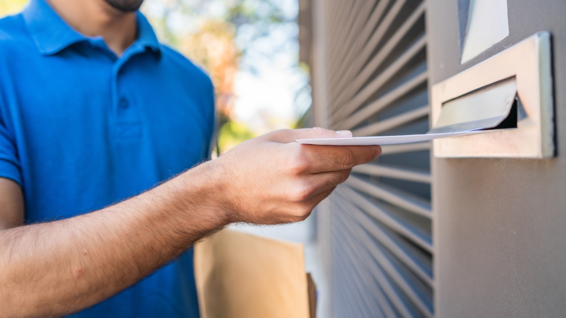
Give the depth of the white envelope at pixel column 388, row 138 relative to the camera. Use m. approximately 0.390 m
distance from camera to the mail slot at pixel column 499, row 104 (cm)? approximately 39.3 cm
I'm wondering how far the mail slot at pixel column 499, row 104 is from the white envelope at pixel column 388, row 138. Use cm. approximately 9.9 cm
